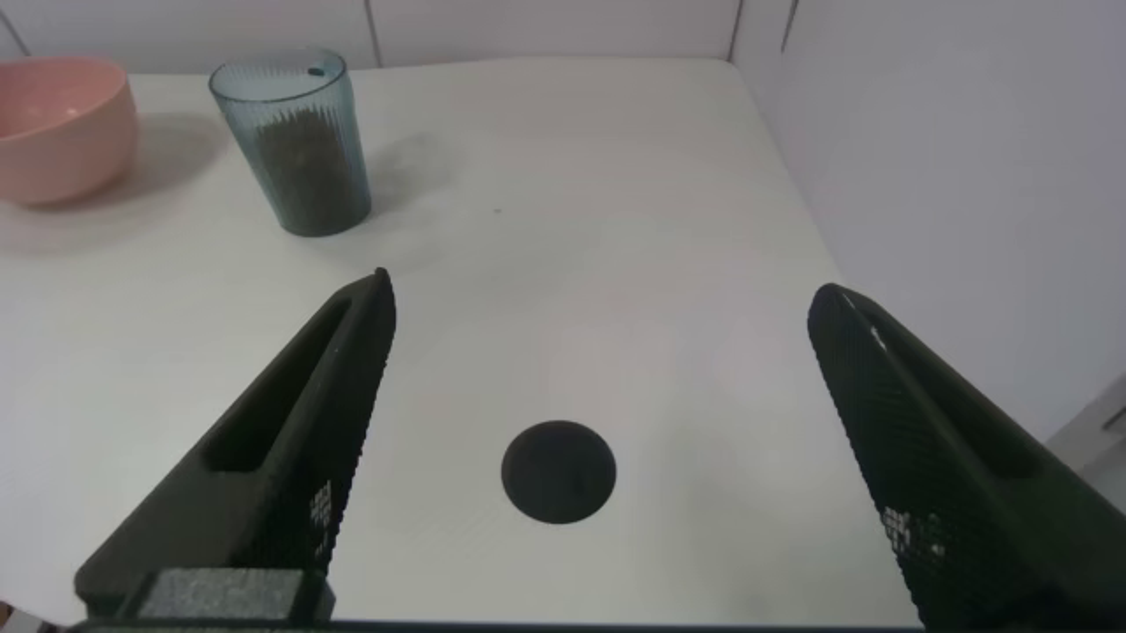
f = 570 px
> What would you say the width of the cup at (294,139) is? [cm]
roughly 7.4 centimeters
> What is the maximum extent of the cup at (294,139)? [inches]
roughly 5.1 inches
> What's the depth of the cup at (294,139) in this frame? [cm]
roughly 36.1 centimeters
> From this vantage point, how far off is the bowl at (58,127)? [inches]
roughly 15.4 inches
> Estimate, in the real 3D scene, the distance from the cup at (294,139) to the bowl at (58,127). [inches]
roughly 7.1 inches
